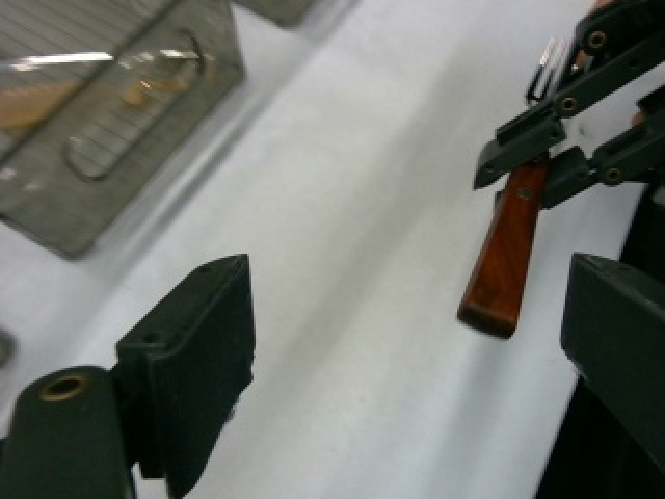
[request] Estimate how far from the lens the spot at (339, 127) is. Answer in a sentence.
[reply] It's 10.6 in away.
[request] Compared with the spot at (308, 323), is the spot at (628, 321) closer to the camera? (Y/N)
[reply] Y.
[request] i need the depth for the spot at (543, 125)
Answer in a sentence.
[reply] The depth is 6.3 in.
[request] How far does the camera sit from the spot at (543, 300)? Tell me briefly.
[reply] Close to 9.0 in.
